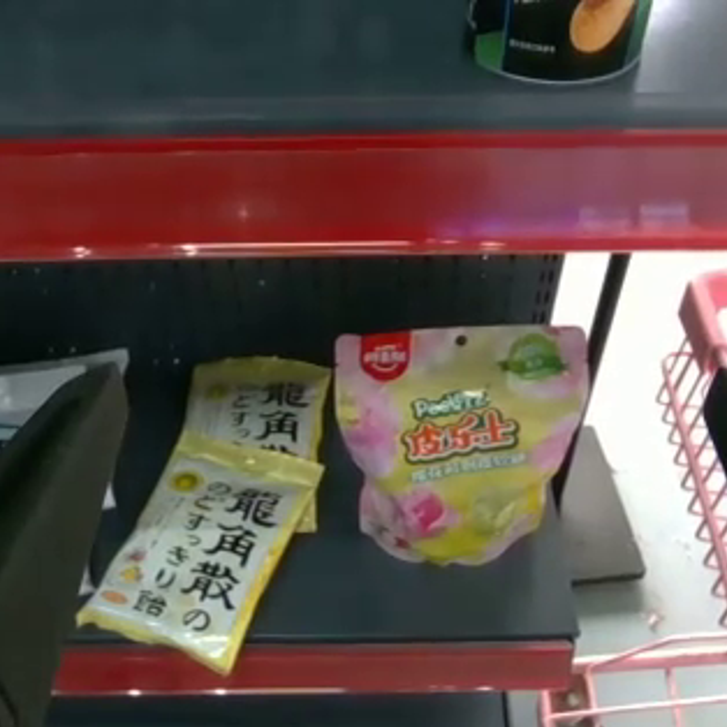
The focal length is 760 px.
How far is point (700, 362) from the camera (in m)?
0.492
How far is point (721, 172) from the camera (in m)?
0.255
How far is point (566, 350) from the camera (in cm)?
51.0
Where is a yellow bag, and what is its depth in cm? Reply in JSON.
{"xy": [223, 522], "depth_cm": 61.4}
